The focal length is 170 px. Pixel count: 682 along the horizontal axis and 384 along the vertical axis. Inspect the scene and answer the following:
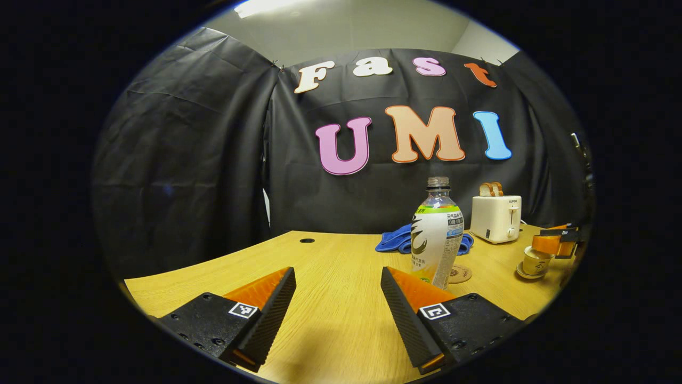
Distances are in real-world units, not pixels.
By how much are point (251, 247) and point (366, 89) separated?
3.294 feet

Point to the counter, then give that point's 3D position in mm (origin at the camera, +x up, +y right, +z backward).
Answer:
(330,261), at (-199, -34, -418)

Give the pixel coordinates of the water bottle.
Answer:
[437,232]

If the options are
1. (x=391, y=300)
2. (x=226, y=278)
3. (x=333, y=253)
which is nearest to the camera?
(x=391, y=300)

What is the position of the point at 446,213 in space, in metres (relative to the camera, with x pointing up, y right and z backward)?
(-0.025, 0.127, -0.181)

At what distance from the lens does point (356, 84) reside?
0.782m

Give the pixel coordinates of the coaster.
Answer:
[460,274]

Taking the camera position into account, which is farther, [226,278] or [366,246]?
[366,246]

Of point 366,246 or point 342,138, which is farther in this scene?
point 342,138

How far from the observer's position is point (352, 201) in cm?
77.8

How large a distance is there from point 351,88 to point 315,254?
3.080 ft

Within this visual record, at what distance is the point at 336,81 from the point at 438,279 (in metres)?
1.114

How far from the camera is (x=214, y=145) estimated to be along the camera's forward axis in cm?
58.7

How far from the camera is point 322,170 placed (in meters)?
0.820

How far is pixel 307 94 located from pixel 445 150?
33.48 inches

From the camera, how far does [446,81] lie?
647 millimetres

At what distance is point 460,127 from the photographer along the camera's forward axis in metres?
0.643

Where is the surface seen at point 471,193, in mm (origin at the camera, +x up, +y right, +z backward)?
(8, 594, -630)

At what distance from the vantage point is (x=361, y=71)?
0.779 meters

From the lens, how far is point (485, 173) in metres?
0.597
